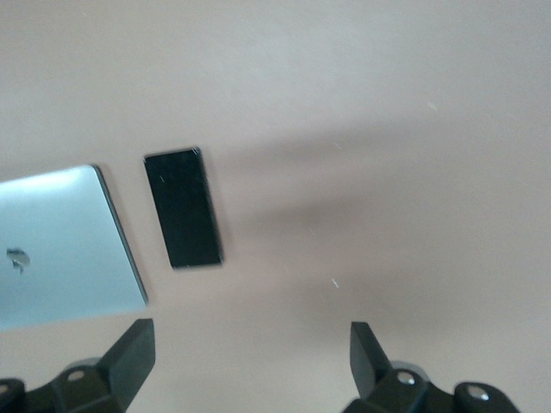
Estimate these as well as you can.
| jaw tips to the phone near column 176, row 175 forward along the approach axis | 26.1 centimetres |
| hand lateral shift for the phone near column 176, row 175 | Left 11.2 centimetres |
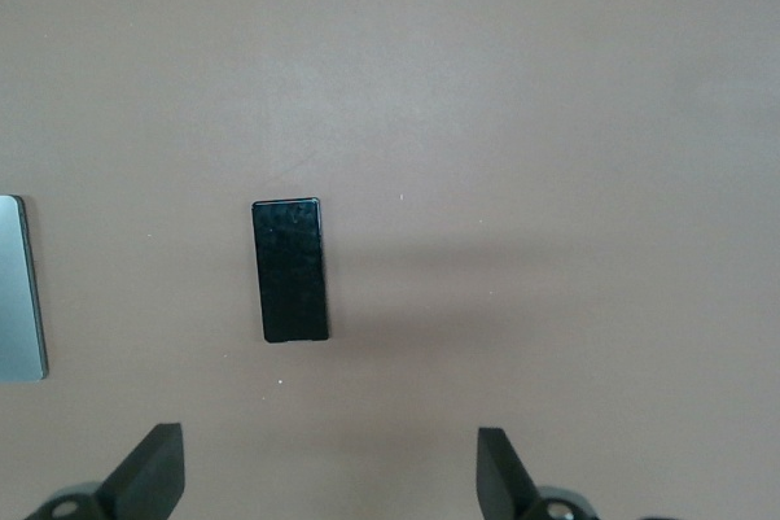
| jaw tips to the phone near column 285, row 224 forward along the approach axis | 38.5 centimetres |
| hand lateral shift for the phone near column 285, row 224 | Left 7.5 centimetres |
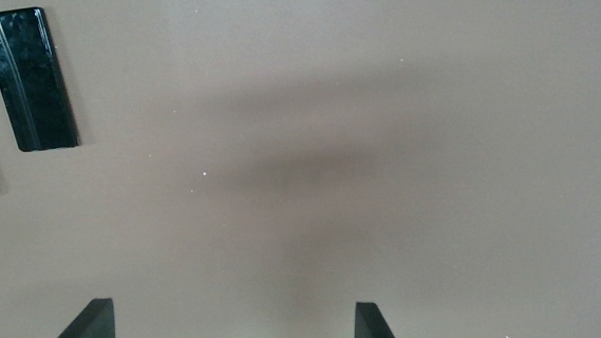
| jaw tips to the phone near column 15, row 34 forward along the approach axis | 30.1 centimetres |
| hand lateral shift for the phone near column 15, row 34 | Left 25.9 centimetres |
